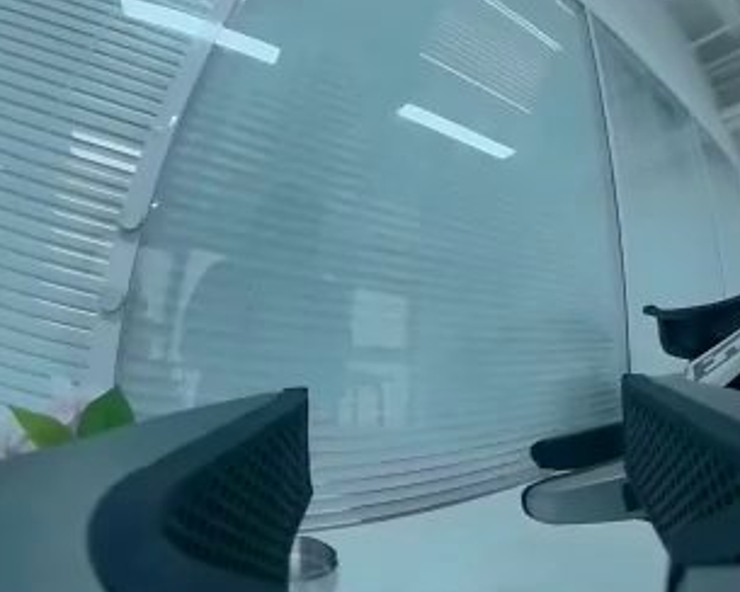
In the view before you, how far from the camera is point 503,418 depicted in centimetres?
68.7

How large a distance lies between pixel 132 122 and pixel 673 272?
153.6cm

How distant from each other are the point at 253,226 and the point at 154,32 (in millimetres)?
335

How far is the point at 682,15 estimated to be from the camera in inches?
57.42

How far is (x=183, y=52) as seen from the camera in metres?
0.46

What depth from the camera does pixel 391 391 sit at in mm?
602

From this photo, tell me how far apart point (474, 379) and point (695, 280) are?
121.0 cm

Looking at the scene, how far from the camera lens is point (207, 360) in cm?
49.4

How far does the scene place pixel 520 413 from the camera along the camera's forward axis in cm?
70.5

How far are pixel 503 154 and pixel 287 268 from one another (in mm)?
520

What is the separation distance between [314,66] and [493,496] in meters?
0.83

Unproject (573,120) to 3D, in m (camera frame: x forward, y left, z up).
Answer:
(0.843, -0.572, 0.488)

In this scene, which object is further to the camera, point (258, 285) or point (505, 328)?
point (505, 328)

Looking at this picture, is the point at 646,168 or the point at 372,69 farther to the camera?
the point at 646,168

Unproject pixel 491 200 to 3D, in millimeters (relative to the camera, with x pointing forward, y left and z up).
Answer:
(700, -245, 191)

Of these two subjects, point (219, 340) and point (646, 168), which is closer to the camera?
point (219, 340)

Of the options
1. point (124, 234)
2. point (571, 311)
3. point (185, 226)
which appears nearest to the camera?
point (124, 234)

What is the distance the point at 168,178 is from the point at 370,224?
0.994 ft

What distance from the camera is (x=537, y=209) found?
75.5cm

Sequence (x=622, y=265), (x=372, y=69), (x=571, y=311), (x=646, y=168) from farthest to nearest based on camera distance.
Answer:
1. (x=646, y=168)
2. (x=622, y=265)
3. (x=571, y=311)
4. (x=372, y=69)

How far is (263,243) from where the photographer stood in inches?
20.66

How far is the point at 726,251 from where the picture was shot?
1388mm

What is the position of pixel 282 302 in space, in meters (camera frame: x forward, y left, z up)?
(0.537, 0.123, -0.010)
